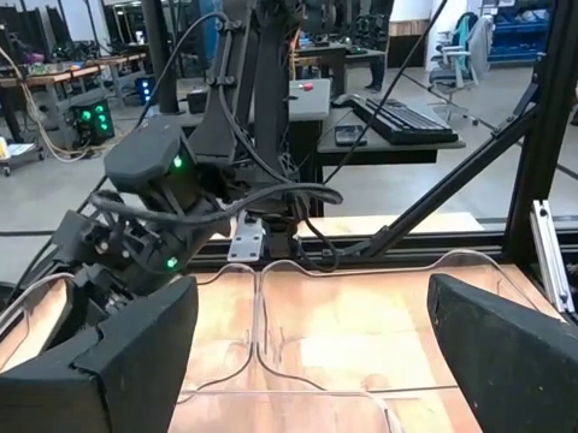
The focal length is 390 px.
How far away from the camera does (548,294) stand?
1.724ft

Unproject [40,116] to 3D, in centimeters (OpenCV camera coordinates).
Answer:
(-280.5, -113.4, 428.4)

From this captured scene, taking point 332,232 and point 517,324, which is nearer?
point 517,324

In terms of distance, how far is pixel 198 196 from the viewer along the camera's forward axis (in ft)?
1.141

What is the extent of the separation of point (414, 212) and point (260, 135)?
0.859ft

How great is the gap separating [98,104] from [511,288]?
5093 mm

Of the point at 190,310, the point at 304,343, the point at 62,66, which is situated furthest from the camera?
the point at 62,66

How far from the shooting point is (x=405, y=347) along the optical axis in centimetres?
46.2

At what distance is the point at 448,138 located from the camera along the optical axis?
3.075 ft

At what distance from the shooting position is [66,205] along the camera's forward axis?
3.074 meters

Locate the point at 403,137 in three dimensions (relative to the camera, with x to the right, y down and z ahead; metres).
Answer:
(0.279, -0.192, 0.958)

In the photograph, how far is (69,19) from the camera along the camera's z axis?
178.56 inches

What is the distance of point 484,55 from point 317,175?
4.714 metres

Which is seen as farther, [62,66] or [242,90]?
[62,66]

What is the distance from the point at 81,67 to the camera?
4.315m

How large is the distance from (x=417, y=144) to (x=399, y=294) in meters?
0.521

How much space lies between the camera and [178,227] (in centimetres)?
33.3

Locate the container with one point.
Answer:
(31, 319)
